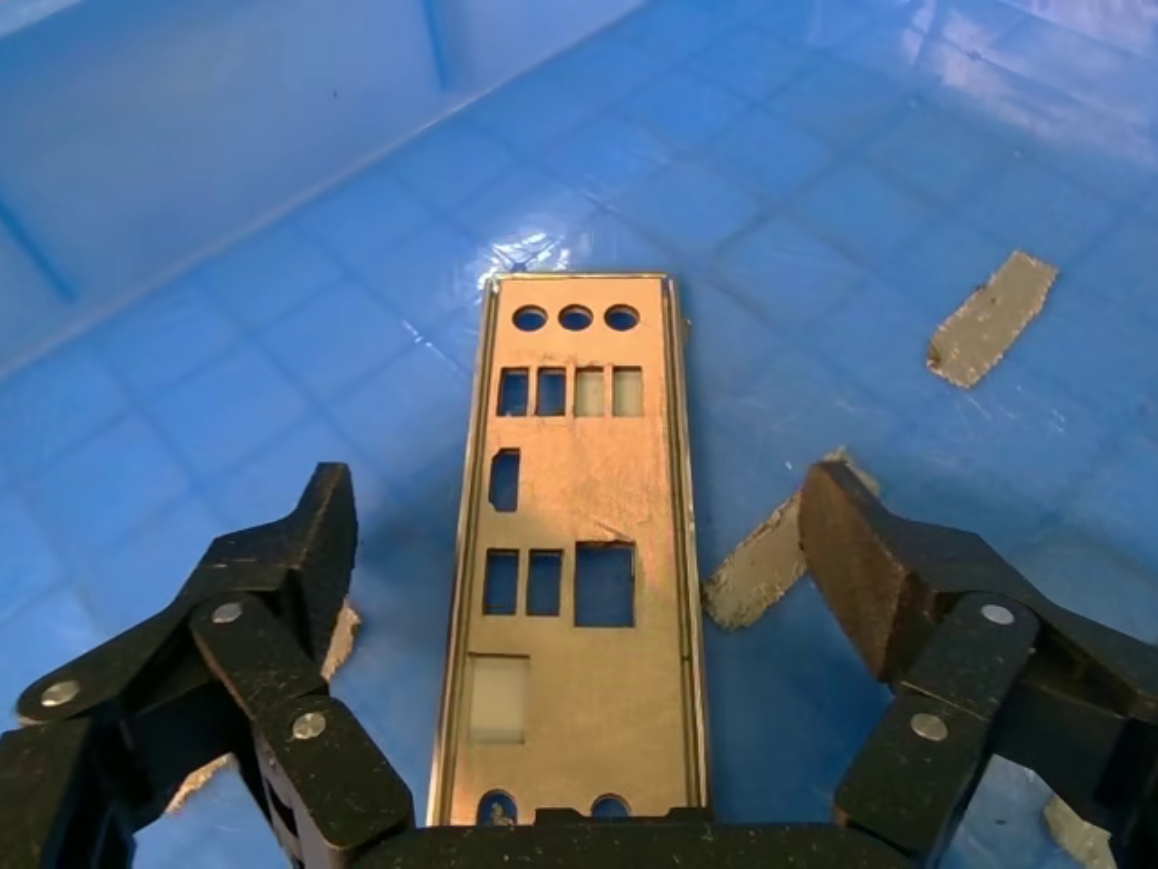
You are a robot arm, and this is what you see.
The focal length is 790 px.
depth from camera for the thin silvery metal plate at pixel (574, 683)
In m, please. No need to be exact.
0.16
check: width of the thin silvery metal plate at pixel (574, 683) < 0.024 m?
no
